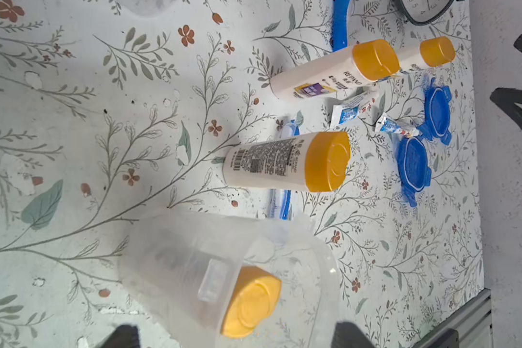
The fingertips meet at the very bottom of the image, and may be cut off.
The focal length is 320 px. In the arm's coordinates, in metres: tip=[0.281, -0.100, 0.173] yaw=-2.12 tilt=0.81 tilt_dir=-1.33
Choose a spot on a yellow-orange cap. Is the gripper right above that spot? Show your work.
Yellow-orange cap: at (249, 301)
Where the gripper would land: (245, 339)
Error right in the picture ≈ 0.038 m
Error up in the picture ≈ -0.011 m, ignoring height (the point only appears above the landing spot because of the viewpoint)
Picture right, in the arm's axes = (cos(yaw), sin(yaw)) = (cos(-2.12), sin(-2.12)) = (-0.522, -0.853)
Picture up, in the arm's axes = (-sin(yaw), cos(yaw)) = (0.853, -0.522)
Move = error right × picture right + error up × picture up = 0.038 × (-0.522, -0.853) + (-0.011) × (0.853, -0.522) = (-0.029, -0.027) m
Goal = tip + move = (0.281, -0.100) + (-0.029, -0.027) = (0.252, -0.127) m
Distance to move = √((-0.029)² + (-0.027)²) = 0.040 m
Lined up (within 0.02 m)? 0.040 ≥ 0.02, so no
